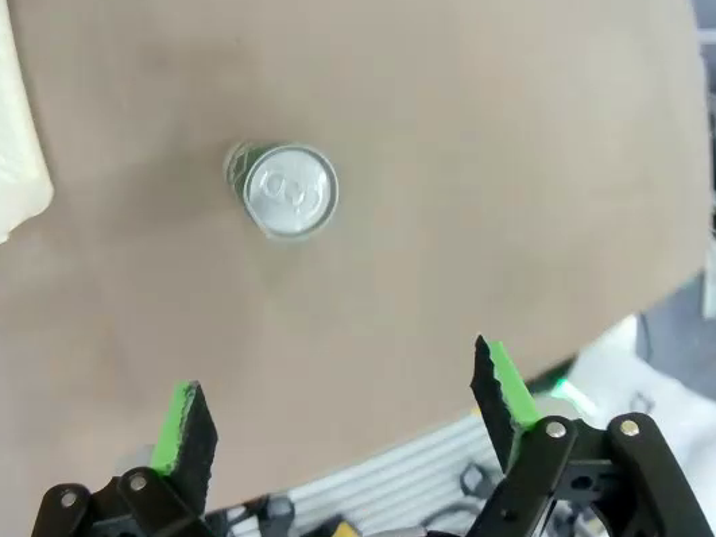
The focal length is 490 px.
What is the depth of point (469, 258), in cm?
46.5
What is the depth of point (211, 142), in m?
0.372
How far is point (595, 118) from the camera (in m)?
0.474
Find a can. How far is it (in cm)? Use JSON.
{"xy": [283, 181], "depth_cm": 26.4}
